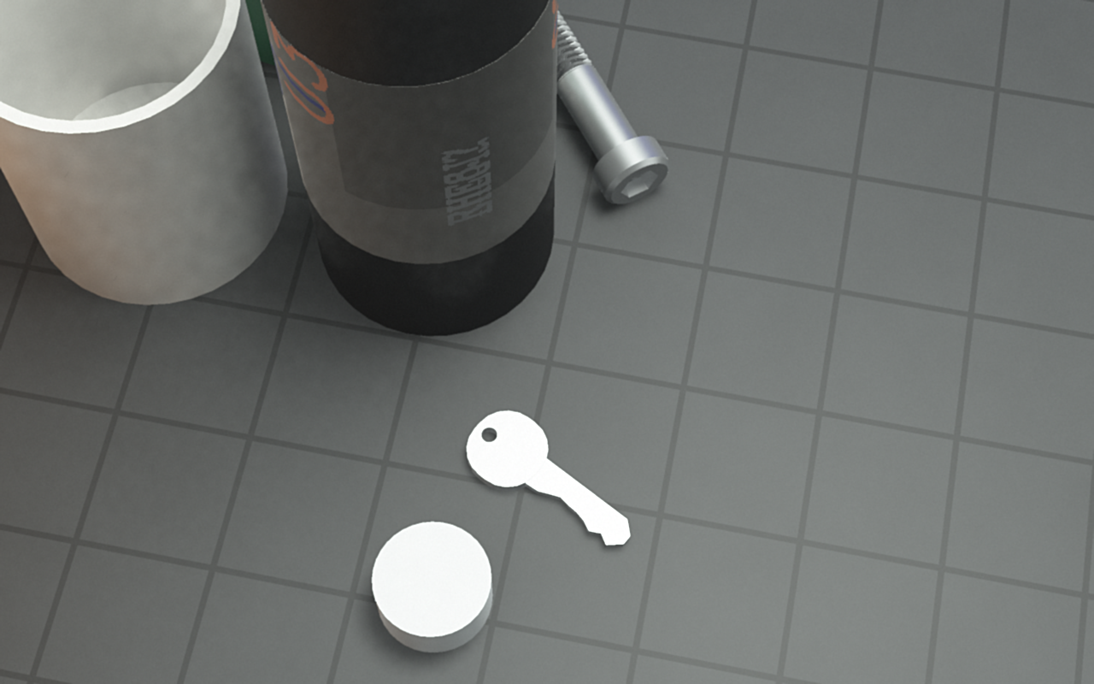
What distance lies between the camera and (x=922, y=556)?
1.442 ft

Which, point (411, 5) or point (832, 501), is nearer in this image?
point (411, 5)

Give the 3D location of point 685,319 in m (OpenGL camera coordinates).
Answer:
(0.035, 0.006, -0.465)

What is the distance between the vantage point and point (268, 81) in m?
0.493

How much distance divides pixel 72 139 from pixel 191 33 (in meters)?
0.080

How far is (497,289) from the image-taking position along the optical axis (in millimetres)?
449

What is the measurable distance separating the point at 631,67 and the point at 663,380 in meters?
0.091

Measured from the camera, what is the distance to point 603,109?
1.549ft

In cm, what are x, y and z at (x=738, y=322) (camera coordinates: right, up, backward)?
(4.8, 0.5, -46.4)

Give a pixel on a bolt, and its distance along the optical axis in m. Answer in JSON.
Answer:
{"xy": [606, 126], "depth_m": 0.470}

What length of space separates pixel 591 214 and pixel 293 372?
0.086 meters

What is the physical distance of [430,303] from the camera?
44.5 cm

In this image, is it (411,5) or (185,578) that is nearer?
(411,5)

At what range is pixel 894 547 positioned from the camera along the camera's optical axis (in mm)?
440

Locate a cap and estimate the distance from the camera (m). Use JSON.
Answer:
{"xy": [432, 586], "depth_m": 0.421}

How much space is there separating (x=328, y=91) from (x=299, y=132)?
34 millimetres

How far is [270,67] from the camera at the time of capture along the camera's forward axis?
49.5 centimetres

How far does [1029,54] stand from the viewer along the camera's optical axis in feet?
1.632

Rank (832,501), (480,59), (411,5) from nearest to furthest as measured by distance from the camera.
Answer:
1. (411,5)
2. (480,59)
3. (832,501)
